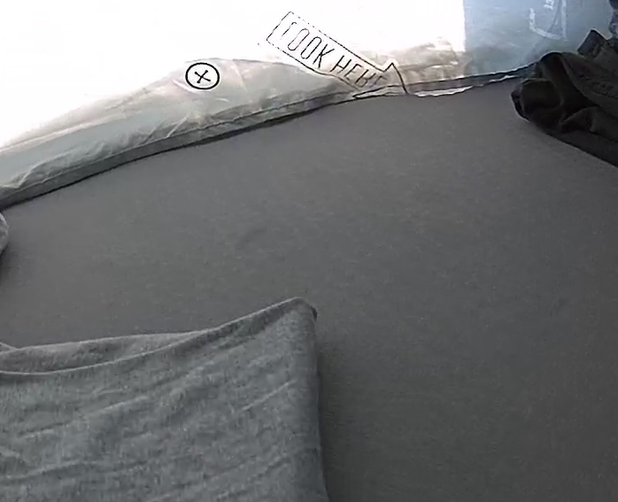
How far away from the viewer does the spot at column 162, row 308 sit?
The spot at column 162, row 308 sits about 36.2cm away.

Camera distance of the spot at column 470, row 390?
It's 27.9cm away.

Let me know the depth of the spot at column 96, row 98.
Around 55.8cm.

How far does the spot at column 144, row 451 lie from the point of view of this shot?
Close to 22.5cm.

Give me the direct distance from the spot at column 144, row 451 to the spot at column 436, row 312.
~16.7cm

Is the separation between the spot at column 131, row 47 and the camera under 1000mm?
yep

